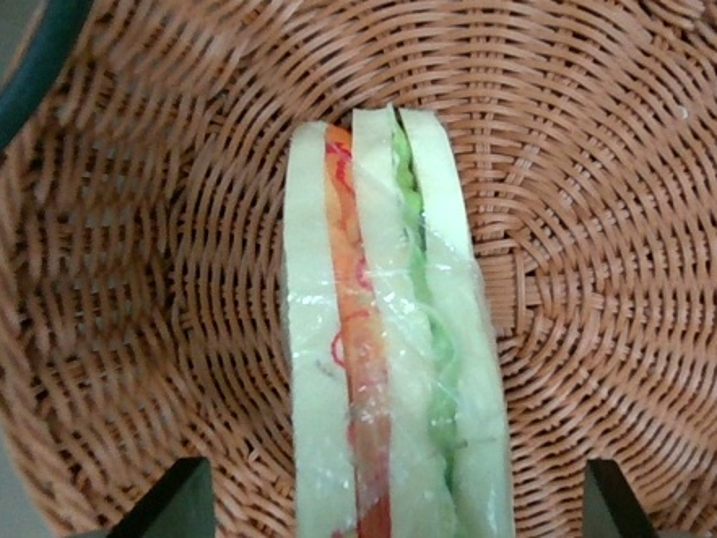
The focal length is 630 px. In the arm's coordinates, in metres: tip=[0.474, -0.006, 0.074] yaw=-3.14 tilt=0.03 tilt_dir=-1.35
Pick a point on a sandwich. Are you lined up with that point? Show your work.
Sandwich: at (387, 439)
Going straight down, the gripper lands at: (403, 468)
Gap right in the image ≈ -0.001 m
Gap up in the image ≈ 0.020 m
Image right, in the arm's axes = (cos(yaw), sin(yaw)) = (cos(-3.14), sin(-3.14)) = (-1.000, -0.002)
Image up, in the arm's axes = (-sin(yaw), cos(yaw)) = (0.002, -1.000)
Move = gap right * image right + gap up * image up = -0.001 * (-1.000, -0.002) + 0.020 * (0.002, -1.000) = (0.001, -0.020) m
New position = tip + move = (0.474, -0.006) + (0.001, -0.020) = (0.475, -0.026) m
Length of the move = sqrt(0.001^2 + (-0.020)^2) = 0.02002 m
Lined up (within 0.02 m)? 0.02002 >= 0.02, so no
